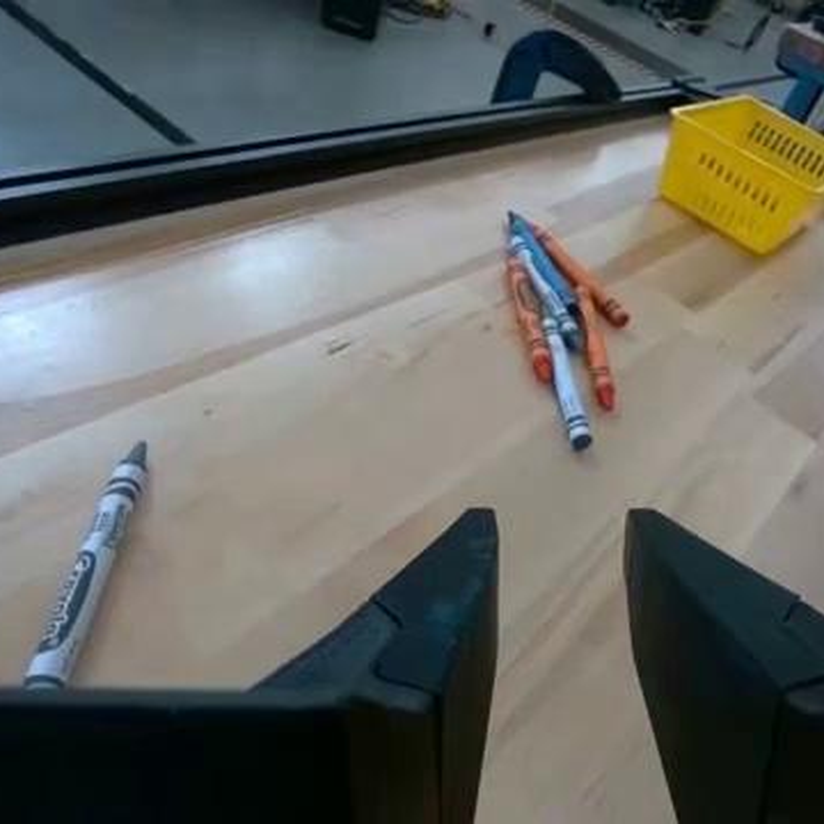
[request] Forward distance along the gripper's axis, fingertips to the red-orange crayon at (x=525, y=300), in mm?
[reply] 258 millimetres
